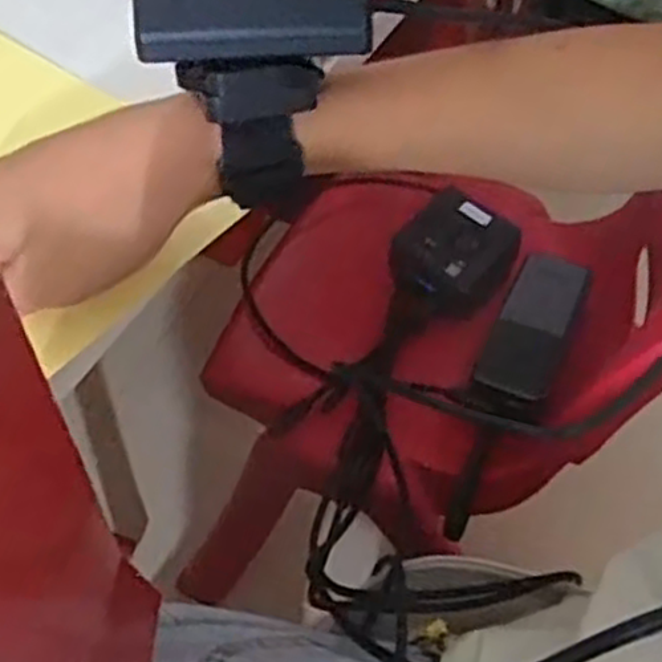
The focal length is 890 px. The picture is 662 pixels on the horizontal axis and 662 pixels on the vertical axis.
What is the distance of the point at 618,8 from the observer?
1238 mm

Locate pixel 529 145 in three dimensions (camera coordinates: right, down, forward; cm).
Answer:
(6.9, -6.5, 29.9)

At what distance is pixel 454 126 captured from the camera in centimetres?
29.2

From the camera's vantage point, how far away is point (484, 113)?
292 millimetres

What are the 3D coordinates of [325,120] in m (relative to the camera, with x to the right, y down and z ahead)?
(-0.001, -0.069, 0.285)

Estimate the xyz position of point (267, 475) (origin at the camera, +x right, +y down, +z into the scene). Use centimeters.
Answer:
(-4.2, 9.8, 63.7)

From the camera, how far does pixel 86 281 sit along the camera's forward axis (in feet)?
1.00

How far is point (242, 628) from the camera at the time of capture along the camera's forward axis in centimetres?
43.2

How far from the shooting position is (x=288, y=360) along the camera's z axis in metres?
0.66

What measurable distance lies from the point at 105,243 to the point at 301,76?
0.277ft

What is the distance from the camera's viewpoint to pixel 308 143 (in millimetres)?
290

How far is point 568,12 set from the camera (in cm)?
129.5

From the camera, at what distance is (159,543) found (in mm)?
848
